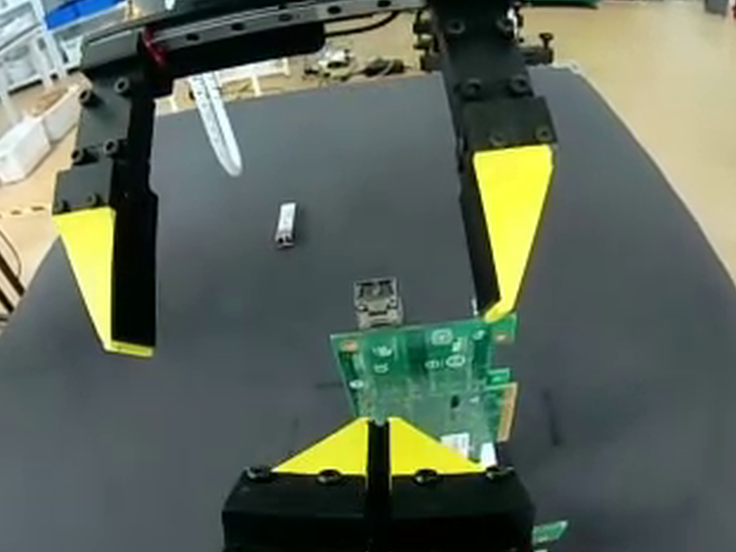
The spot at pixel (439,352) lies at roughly 177 millimeters from the camera.
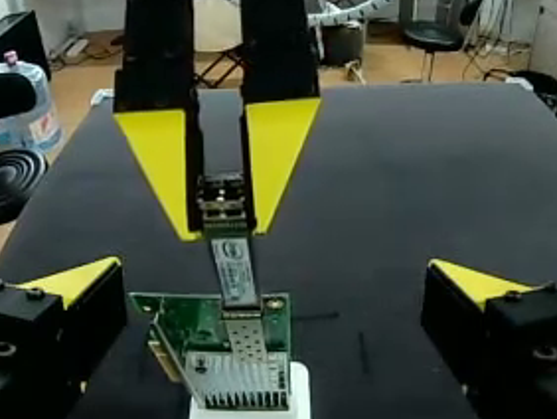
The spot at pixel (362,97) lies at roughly 554 millimeters from the camera.
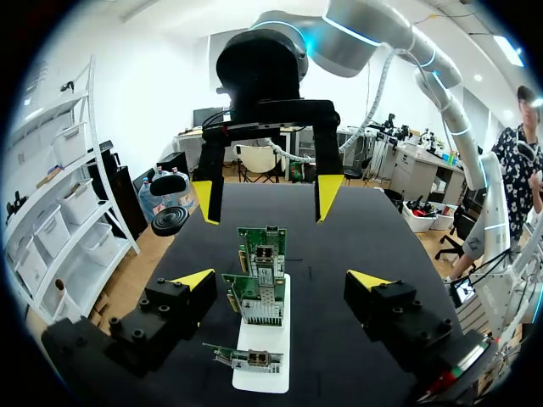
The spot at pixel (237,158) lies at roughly 3104 millimeters from the camera.
